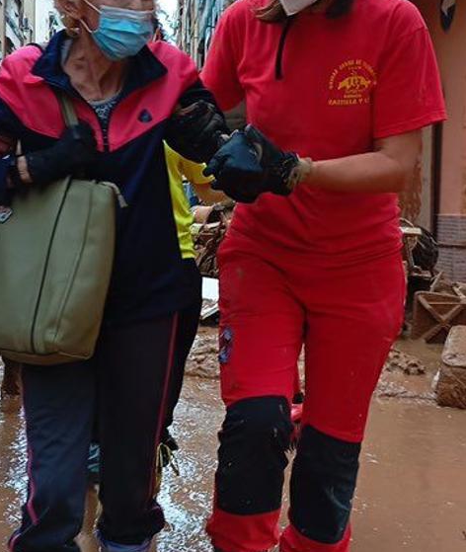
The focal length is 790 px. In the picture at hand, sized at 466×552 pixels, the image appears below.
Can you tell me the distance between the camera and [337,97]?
2055 mm

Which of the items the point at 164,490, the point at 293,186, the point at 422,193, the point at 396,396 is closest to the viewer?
the point at 293,186

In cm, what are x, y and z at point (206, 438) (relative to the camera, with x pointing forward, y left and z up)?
(416, 14, -87)

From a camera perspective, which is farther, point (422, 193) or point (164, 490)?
point (422, 193)

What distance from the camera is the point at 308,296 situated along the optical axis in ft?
6.91

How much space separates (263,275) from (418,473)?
1944mm

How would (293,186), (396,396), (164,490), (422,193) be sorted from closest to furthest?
1. (293,186)
2. (164,490)
3. (396,396)
4. (422,193)

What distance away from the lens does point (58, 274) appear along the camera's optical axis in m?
1.73

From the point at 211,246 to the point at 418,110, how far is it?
5.61 meters

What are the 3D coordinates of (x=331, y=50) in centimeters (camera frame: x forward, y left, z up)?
(205, -25, 58)

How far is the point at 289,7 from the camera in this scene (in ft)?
6.78

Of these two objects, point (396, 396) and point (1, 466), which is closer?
point (1, 466)

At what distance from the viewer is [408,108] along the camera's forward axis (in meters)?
2.02

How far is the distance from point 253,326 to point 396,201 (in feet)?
1.89

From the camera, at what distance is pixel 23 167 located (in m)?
1.76

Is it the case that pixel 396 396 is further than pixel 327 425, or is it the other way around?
pixel 396 396

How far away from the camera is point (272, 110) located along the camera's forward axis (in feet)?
6.96

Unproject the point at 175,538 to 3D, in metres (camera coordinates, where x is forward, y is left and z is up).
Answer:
(2.90, 0.21, -0.98)

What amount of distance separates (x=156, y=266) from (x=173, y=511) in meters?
1.61

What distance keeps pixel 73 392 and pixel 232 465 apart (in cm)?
46

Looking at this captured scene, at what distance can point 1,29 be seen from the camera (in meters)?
41.1

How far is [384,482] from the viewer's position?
3517mm

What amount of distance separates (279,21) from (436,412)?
316 centimetres
